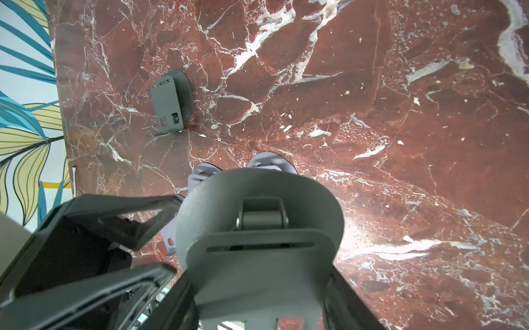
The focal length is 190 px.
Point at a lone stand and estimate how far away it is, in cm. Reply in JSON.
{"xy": [169, 102], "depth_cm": 29.9}
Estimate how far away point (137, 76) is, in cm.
34.9
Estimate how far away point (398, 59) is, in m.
0.190
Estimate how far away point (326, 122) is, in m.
0.226
